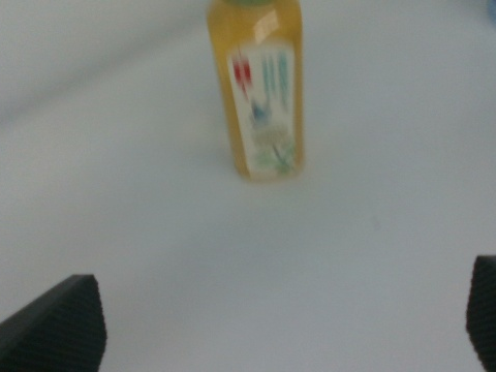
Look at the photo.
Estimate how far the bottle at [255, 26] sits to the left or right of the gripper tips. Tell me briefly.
From here, 10 mm left.
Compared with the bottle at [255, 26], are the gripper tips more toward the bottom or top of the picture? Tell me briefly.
The gripper tips are nearer the bottom of the picture than the bottle at [255, 26].
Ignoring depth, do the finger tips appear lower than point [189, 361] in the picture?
No.
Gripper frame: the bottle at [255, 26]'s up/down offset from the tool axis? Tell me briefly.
You need 61 mm up.
